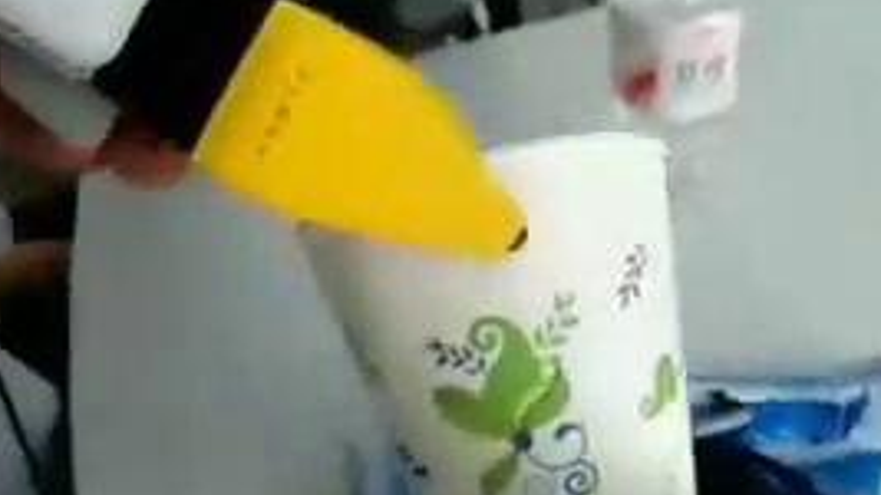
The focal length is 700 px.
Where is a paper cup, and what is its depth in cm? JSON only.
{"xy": [529, 374], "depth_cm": 11.0}
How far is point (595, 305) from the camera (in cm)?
11.2
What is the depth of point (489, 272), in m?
0.107
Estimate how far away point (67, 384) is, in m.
0.291
